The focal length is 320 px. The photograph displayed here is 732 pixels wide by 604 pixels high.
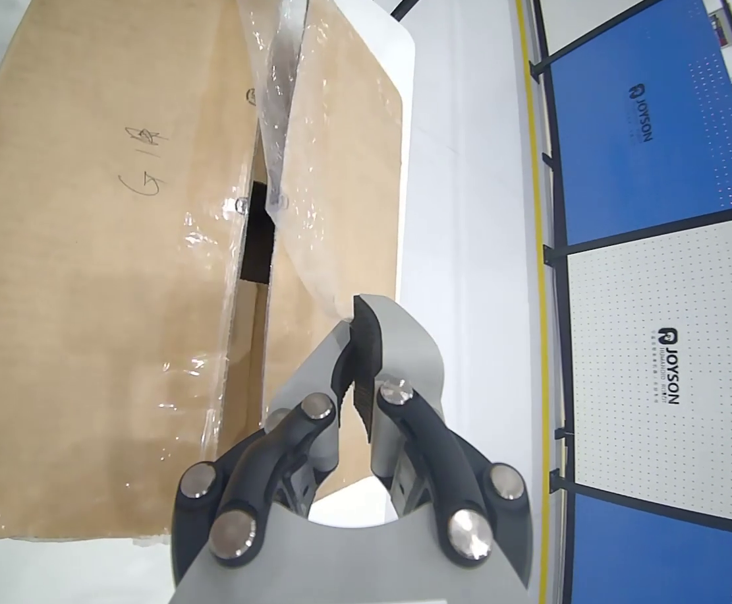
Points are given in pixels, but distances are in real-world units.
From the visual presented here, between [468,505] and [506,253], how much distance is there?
1.977 meters

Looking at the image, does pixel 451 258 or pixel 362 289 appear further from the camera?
pixel 451 258

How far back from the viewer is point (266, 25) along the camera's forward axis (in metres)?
0.176

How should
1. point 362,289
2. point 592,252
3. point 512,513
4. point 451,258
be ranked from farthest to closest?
point 592,252 > point 451,258 > point 362,289 > point 512,513

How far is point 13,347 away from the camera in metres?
0.118

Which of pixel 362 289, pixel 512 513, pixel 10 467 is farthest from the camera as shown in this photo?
pixel 362 289

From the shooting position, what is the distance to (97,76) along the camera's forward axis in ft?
0.464

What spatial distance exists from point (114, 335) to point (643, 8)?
2716 mm

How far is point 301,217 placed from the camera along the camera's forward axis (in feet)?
0.596

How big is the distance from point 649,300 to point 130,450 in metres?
2.360

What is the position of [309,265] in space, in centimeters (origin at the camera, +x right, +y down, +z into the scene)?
(-3.5, -1.8, 18.5)

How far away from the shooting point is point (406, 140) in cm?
51.5

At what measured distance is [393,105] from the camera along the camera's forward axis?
0.265 metres

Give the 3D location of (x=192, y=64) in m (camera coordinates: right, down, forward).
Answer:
(-0.093, -0.125, 0.161)

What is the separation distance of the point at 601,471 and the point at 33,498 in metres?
2.464

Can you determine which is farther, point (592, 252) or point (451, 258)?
point (592, 252)

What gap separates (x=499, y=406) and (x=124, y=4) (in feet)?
6.145

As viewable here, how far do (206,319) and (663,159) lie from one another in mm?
2415

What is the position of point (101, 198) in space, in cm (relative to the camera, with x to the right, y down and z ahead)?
(-12.0, -4.6, 13.8)

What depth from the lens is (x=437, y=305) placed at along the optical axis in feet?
4.816

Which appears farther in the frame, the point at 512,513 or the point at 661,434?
the point at 661,434

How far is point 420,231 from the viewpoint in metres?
1.456

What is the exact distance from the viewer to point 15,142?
125 millimetres
